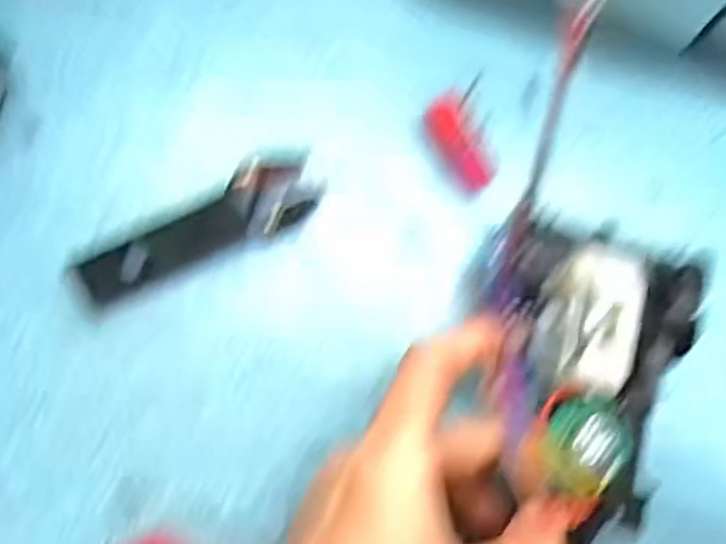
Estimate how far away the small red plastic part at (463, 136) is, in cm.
28.2
